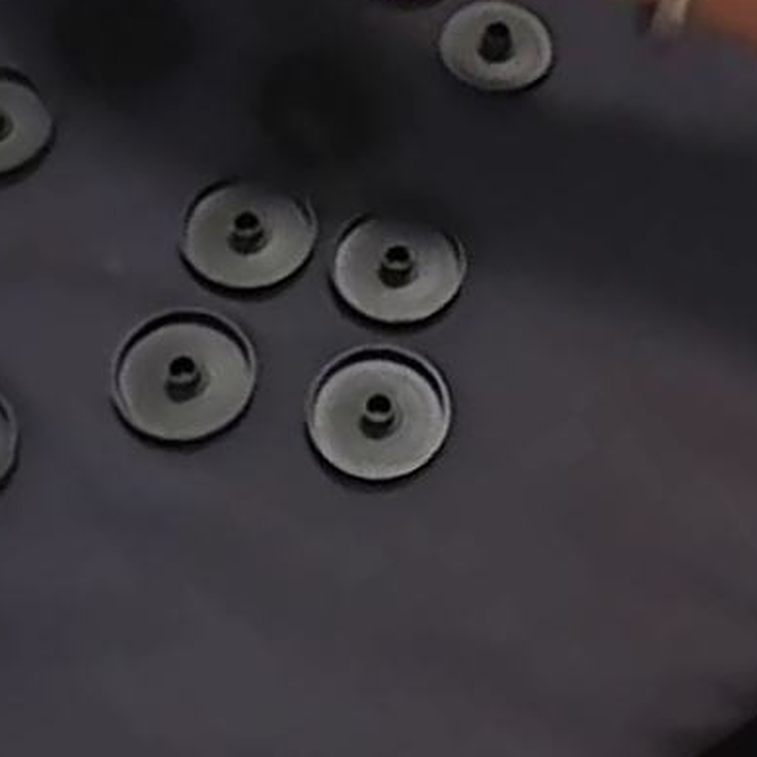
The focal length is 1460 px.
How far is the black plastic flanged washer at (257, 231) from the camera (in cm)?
37.2
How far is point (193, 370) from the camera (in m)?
0.35
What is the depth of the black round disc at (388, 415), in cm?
35.3
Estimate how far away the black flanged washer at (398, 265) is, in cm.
37.0
